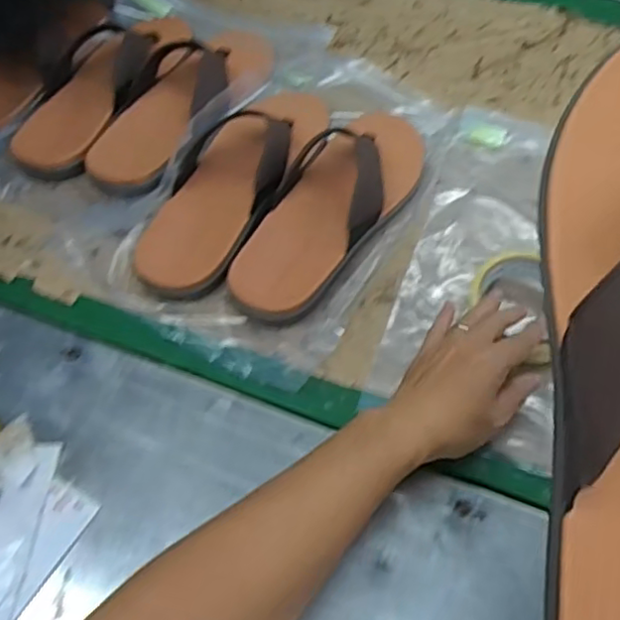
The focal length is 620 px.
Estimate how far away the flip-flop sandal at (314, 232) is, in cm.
59.7
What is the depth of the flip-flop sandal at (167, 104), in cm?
70.9
